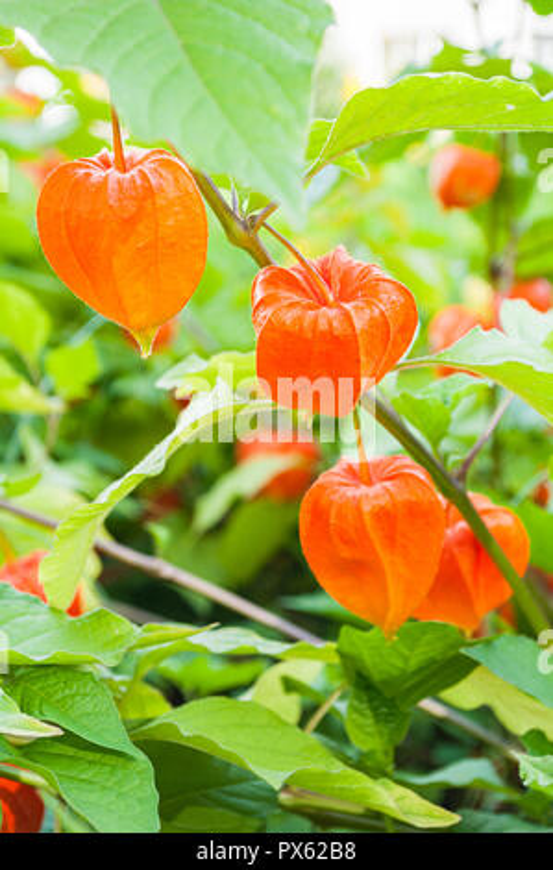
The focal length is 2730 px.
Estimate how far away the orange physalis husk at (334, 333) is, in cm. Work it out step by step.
Edge pixels: (337, 249), (337, 417)
True span ≈ 4.3 cm
Span in the image = 417 - 249 = 168 px
Distance from the camera = focal length * true span / span in the image = 2730 * 4.3 / 168 = 69.9 cm
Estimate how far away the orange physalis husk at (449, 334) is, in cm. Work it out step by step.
Edge pixels: (481, 314), (437, 373)
True span ≈ 3.2 cm
Span in the image = sqrt((481 - 437)^2 + (373 - 314)^2) = 74 px
Distance from the camera = focal length * true span / span in the image = 2730 * 3.2 / 74 = 118.1 cm
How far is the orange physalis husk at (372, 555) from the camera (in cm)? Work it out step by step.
Edge pixels: (385, 456), (385, 633)
True span ≈ 4.8 cm
Span in the image = 633 - 456 = 177 px
Distance from the camera = focal length * true span / span in the image = 2730 * 4.8 / 177 = 74.0 cm
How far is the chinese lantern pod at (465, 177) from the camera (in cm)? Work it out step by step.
Edge pixels: (430, 176), (501, 176)
True span ≈ 3.3 cm
Span in the image = 501 - 430 = 71 px
Distance from the camera = focal length * true span / span in the image = 2730 * 3.3 / 71 = 126.9 cm
